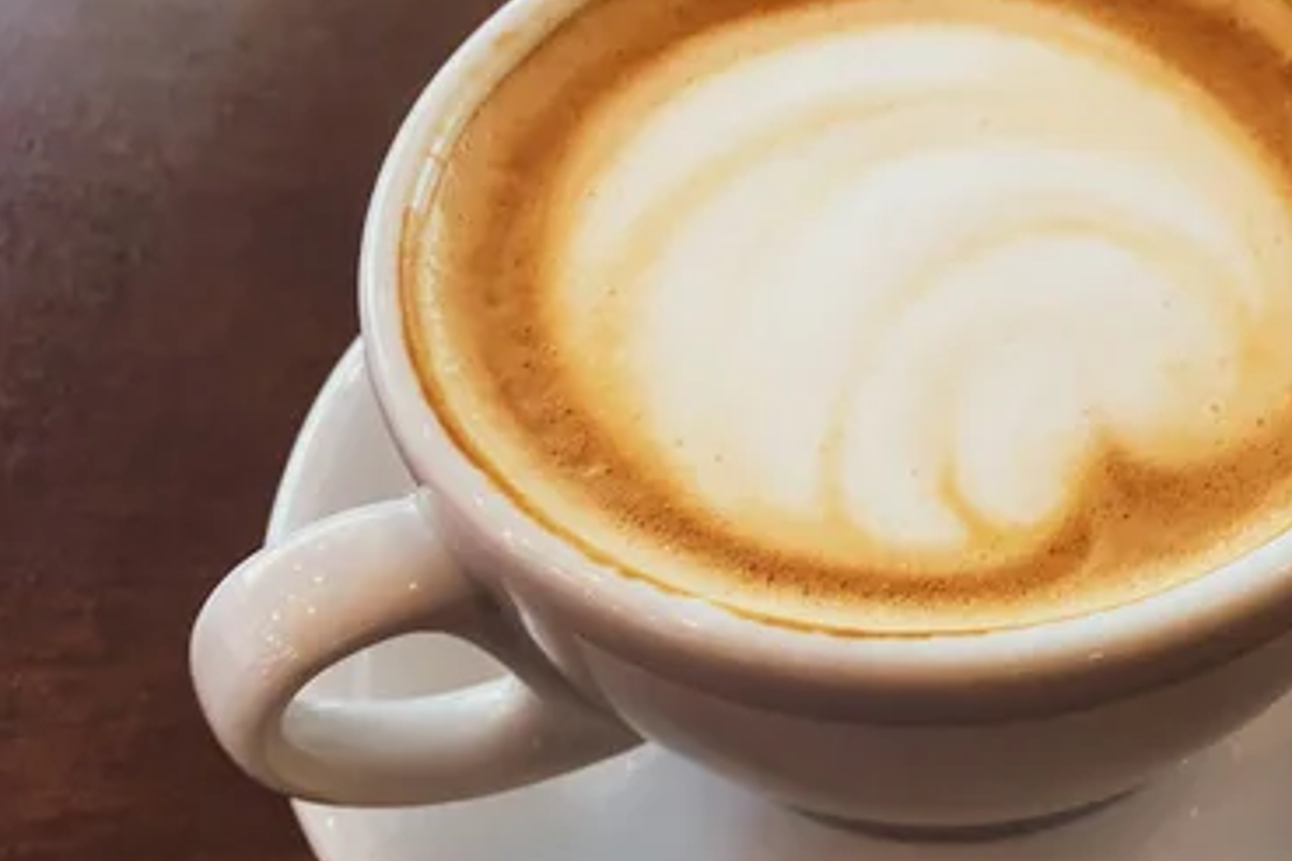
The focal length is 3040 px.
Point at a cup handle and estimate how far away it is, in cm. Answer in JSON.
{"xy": [351, 617], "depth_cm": 30.1}
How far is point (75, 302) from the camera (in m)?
0.41
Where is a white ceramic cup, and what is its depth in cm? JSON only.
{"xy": [782, 673], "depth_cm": 28.6}
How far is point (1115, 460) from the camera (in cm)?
31.1
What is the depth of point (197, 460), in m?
0.38
